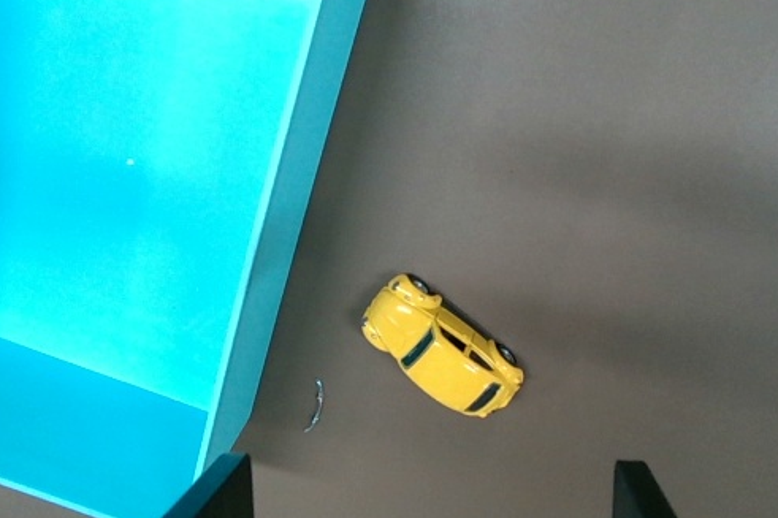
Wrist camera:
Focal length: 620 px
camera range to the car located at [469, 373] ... 14.6 inches
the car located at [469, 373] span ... 4.2 inches
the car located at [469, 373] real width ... 1.9 inches
